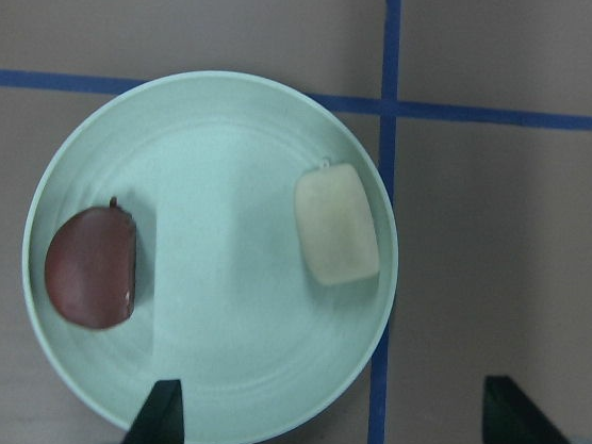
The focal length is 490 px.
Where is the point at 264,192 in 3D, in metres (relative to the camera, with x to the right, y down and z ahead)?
(-0.018, -0.017, 0.274)

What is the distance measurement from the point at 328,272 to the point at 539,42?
19.1 centimetres

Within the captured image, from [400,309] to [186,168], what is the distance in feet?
0.48

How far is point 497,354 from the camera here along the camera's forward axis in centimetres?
29.4

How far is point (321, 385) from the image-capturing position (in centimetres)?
27.0

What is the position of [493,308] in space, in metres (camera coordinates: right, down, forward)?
(0.117, 0.051, 0.294)

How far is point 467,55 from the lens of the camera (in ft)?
0.96

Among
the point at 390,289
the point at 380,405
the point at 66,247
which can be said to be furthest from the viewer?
the point at 380,405

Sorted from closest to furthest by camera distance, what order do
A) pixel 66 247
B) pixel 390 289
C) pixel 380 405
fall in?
pixel 66 247, pixel 390 289, pixel 380 405

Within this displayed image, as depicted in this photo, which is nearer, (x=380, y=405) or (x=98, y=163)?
(x=98, y=163)

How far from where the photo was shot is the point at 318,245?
0.27 meters

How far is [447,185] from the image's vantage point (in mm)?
291

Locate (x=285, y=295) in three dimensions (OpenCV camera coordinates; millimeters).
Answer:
(-6, 41, 275)

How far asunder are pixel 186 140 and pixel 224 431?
157 mm

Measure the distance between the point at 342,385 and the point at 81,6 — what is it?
251mm

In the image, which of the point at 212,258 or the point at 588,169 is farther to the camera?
the point at 588,169

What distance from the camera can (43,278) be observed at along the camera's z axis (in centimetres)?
24.9

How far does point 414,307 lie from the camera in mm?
288

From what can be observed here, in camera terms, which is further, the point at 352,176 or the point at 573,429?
the point at 573,429

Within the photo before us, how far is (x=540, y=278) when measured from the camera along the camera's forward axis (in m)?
0.30

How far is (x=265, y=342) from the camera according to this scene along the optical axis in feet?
0.90

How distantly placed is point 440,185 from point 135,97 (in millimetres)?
177

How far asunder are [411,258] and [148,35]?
19.6cm
